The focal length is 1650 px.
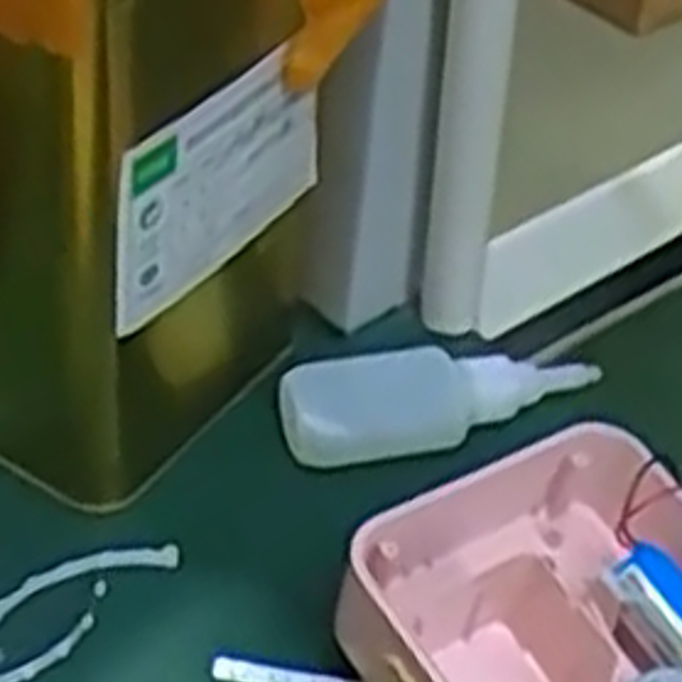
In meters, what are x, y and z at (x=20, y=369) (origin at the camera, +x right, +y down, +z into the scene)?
(-0.102, 0.009, 0.522)

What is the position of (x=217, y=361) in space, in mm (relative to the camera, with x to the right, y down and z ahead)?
(-42, 7, 553)

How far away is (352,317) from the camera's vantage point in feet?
1.883

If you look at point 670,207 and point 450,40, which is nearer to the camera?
point 450,40

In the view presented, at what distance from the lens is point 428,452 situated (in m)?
0.541

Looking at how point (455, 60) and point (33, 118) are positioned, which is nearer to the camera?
point (33, 118)

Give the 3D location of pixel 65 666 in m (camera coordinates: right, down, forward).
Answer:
(-0.080, 0.094, 0.474)

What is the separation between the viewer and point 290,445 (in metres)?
0.533

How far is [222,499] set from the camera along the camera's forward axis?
52.3 cm

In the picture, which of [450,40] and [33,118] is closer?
[33,118]

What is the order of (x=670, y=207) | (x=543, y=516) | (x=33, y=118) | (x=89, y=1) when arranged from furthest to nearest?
1. (x=670, y=207)
2. (x=543, y=516)
3. (x=33, y=118)
4. (x=89, y=1)

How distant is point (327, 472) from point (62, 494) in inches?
3.36

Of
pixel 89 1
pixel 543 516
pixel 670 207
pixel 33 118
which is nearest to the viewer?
pixel 89 1

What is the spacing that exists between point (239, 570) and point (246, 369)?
0.083 m

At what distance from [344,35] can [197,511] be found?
15.6 centimetres

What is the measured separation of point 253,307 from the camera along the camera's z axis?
56.1 cm

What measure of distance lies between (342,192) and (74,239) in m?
0.106

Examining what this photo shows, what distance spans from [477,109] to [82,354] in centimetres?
14.7

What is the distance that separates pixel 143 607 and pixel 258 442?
0.072m

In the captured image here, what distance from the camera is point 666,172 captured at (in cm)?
80.3

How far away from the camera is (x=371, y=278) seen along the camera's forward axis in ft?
1.858

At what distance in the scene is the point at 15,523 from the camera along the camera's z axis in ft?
1.703

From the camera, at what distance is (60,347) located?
19.50 inches
